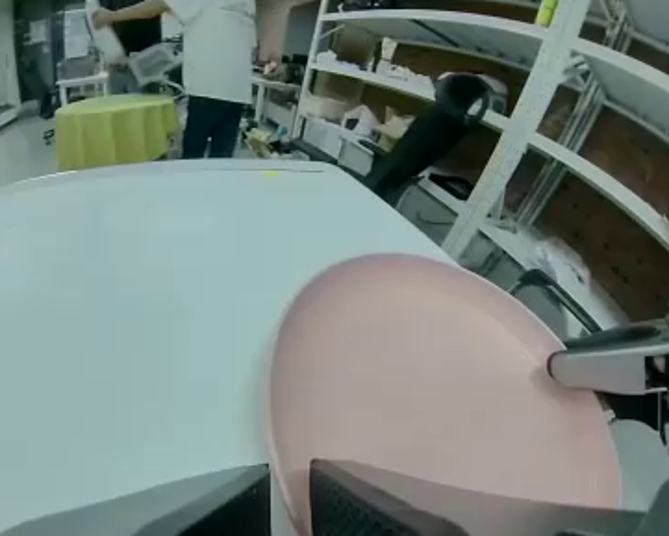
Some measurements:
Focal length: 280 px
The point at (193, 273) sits 20 cm from the camera.
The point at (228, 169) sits 38 cm from the camera.
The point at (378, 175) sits 117 cm from the camera.
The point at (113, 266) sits 18 cm from the camera.
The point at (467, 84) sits 97 cm from the camera.
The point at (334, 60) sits 218 cm from the camera.
